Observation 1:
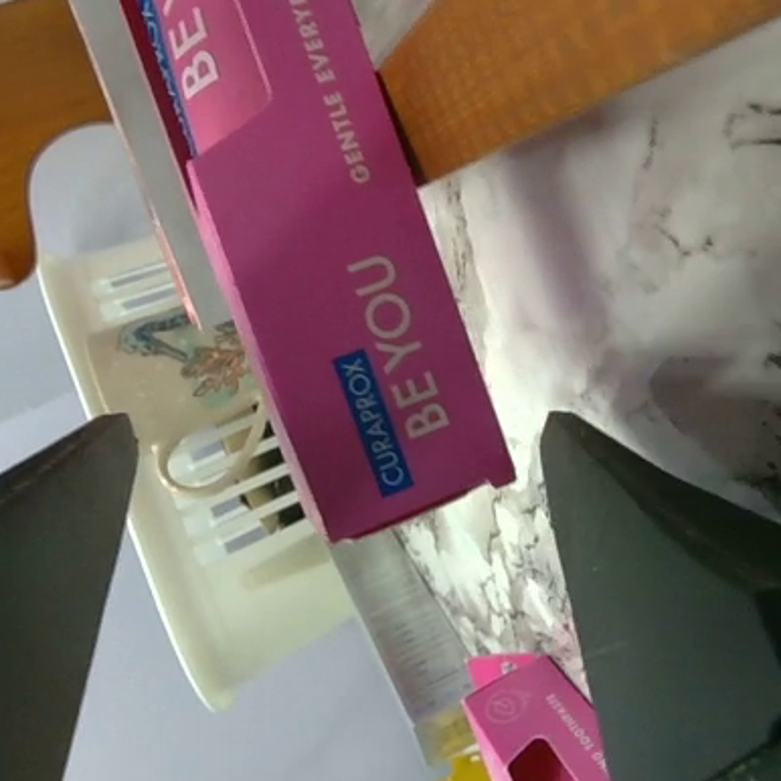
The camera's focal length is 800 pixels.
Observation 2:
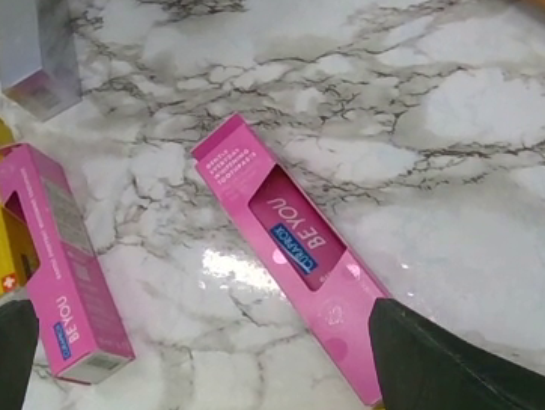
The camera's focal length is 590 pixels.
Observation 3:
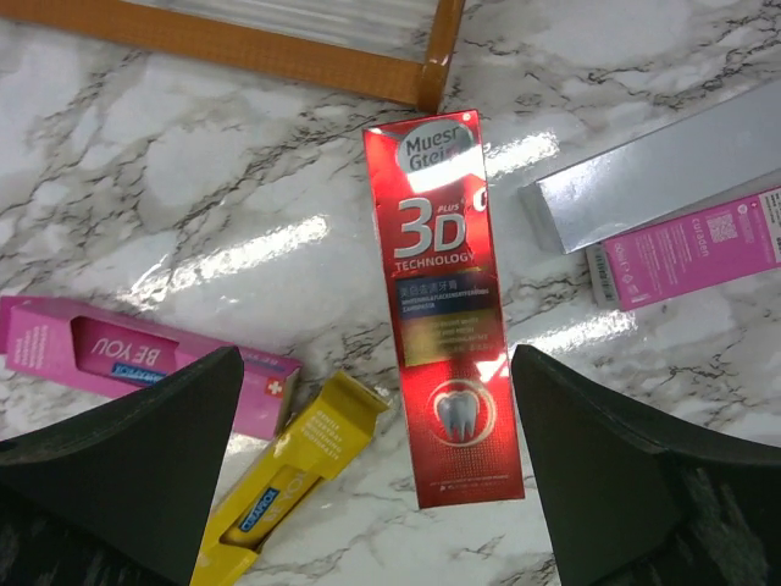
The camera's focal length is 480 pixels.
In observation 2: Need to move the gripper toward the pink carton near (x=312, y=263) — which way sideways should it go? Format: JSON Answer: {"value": "right"}
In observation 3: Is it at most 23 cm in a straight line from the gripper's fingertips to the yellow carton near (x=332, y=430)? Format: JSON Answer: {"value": true}
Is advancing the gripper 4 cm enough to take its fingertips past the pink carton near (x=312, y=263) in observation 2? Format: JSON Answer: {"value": false}
